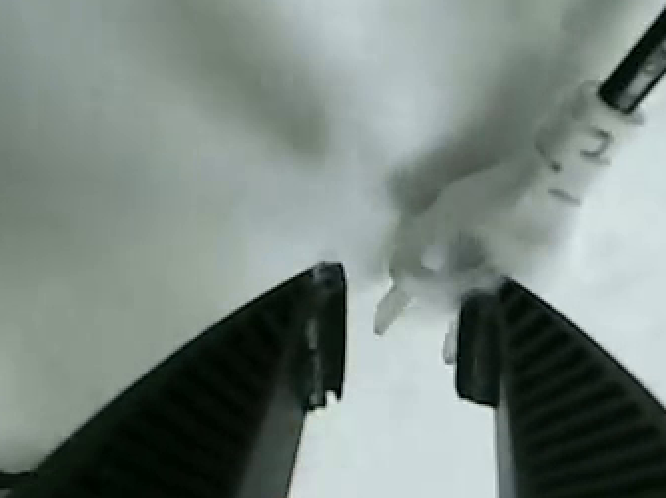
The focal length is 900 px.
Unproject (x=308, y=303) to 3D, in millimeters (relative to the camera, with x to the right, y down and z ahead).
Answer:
(-3, 7, 120)

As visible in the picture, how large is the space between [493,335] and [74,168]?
67 mm

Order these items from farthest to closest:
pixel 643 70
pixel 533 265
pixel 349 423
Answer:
pixel 349 423 → pixel 533 265 → pixel 643 70

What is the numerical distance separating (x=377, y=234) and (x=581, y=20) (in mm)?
46

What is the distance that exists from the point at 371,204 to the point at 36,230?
55mm

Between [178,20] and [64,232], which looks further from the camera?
[64,232]

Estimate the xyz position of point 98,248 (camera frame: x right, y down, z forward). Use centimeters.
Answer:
(-3.7, 0.0, 14.9)

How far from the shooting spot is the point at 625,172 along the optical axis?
122 millimetres

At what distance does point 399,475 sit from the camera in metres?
0.18

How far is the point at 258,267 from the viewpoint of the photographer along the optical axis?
0.15 meters

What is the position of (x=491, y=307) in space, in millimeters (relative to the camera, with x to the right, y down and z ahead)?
(21, 8, 121)

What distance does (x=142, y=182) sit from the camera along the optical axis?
0.14 meters

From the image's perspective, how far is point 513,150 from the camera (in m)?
0.12

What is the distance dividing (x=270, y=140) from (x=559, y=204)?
0.04 meters

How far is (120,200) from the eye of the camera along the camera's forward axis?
0.463ft

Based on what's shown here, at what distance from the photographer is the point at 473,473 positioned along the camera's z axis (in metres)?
0.17

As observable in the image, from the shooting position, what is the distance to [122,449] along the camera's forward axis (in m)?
0.10

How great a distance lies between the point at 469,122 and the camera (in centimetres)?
12.1

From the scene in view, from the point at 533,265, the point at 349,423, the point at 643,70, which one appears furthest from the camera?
the point at 349,423

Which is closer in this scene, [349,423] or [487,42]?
[487,42]

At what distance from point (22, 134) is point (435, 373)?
77mm

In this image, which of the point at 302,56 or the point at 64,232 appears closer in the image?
the point at 302,56
